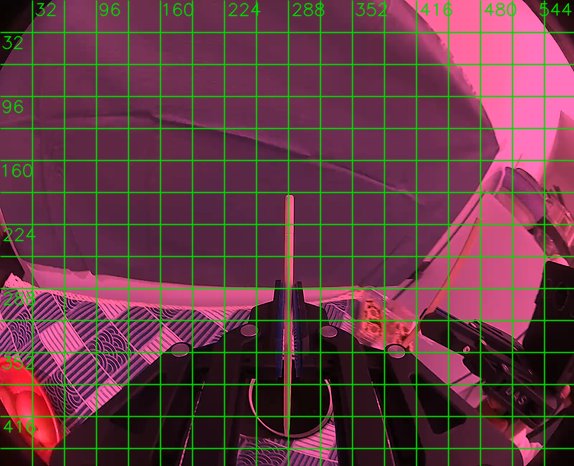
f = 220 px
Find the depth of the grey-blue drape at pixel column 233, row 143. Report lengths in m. 0.249
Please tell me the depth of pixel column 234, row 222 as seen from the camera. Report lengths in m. 0.332
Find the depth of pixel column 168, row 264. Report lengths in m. 0.352
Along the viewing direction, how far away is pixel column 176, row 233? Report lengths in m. 0.313
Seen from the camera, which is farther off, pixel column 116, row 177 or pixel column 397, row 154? pixel column 397, row 154
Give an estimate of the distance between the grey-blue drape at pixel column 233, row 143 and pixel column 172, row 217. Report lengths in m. 0.140
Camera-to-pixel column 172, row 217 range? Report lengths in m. 0.292
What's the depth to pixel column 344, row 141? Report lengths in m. 0.289
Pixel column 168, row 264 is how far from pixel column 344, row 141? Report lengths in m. 0.353
